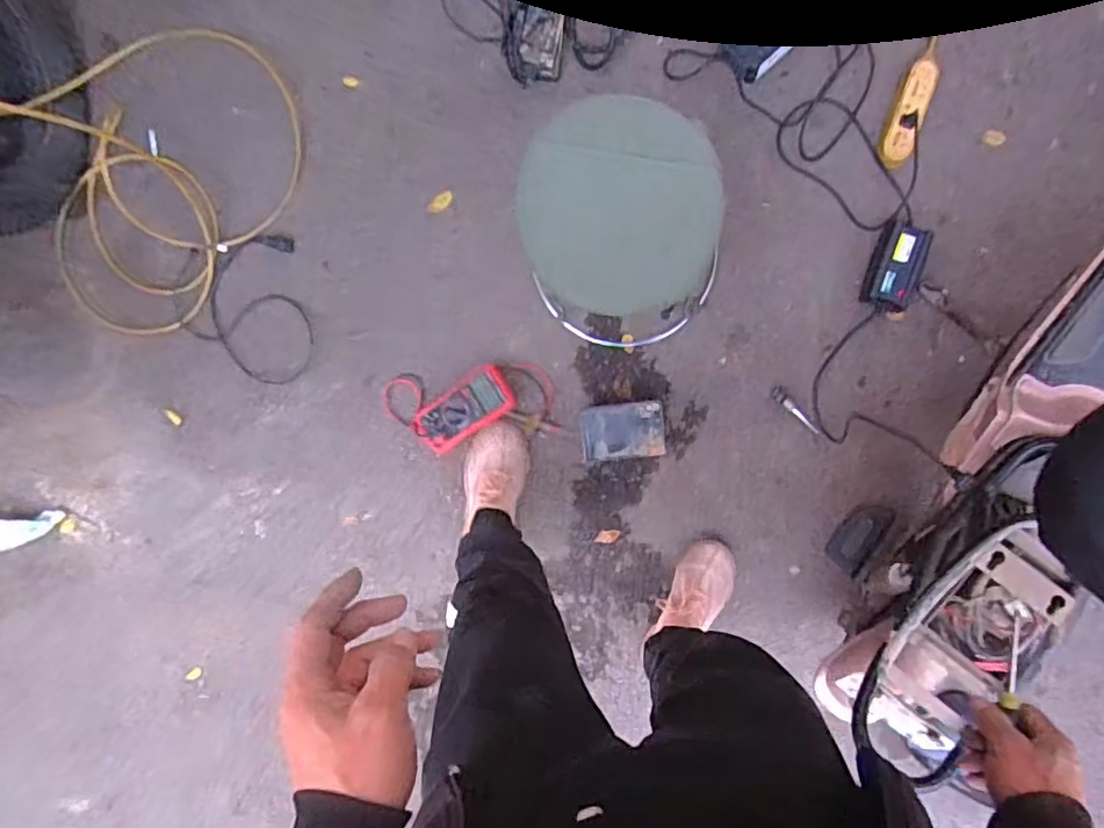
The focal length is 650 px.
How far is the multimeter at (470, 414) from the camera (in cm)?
123.5
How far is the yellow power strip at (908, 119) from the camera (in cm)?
112.0
